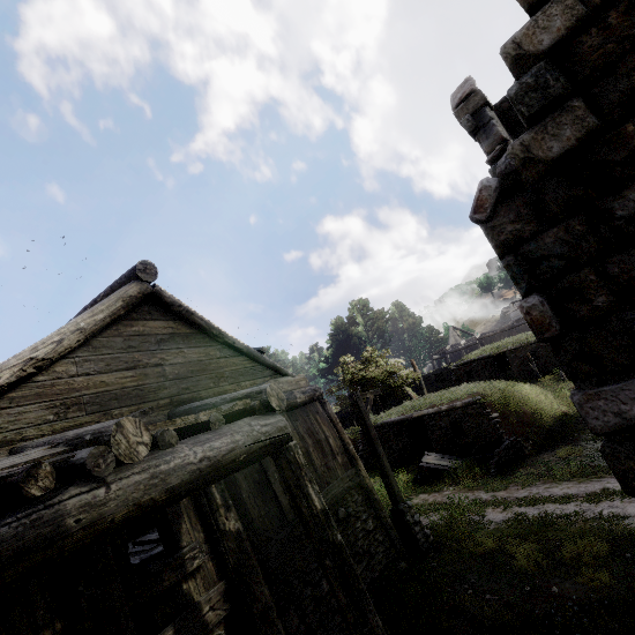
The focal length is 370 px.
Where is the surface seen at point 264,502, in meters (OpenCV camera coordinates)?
(-1.04, 3.63, 7.11)

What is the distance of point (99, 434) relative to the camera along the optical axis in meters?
3.51

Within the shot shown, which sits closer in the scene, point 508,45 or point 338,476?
point 508,45

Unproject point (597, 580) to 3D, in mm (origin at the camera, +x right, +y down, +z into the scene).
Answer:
(5330, 5010, 6977)

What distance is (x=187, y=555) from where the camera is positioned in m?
5.36

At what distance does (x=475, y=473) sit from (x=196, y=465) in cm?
1542

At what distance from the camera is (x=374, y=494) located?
9.92m

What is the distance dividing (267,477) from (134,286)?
453 cm

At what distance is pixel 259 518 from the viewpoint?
6815 millimetres

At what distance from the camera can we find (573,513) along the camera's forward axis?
31.1 feet

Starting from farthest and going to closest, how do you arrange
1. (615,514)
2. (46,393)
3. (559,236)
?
(615,514) → (46,393) → (559,236)

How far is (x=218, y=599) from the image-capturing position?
5436 mm

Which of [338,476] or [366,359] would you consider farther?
[366,359]

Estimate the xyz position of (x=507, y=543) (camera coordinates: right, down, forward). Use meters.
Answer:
(4.75, 5.66, 9.16)

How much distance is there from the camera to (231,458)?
14.0 ft

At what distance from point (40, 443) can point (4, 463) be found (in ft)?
2.45

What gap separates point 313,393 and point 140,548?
6900mm

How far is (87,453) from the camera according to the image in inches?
123

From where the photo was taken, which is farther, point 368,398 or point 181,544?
point 368,398

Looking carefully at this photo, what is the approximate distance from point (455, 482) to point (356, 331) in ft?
108

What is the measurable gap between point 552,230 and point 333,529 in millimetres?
4376

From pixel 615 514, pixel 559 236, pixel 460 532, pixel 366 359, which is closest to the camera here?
pixel 559 236

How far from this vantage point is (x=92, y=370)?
19.0 feet
